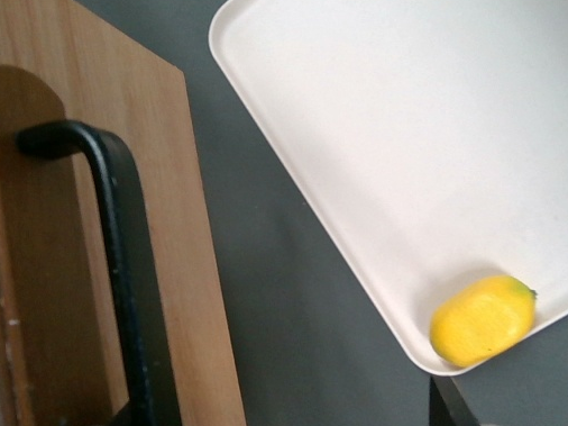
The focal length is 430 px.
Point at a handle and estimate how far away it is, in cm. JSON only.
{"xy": [64, 138], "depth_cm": 13.1}
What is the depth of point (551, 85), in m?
0.329
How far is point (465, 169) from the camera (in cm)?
34.9
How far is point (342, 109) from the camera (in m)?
0.375
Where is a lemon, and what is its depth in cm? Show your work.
Location: (488, 316)
Endpoints: (437, 351), (530, 289)
Size in the image = √((530 − 437)² + (351 − 289)²) = 112 px
Actual size ≈ 8.1 cm
Distance from the camera = focal length × actual size / size in the image = 430 × 8.1 / 112 = 31.1 cm
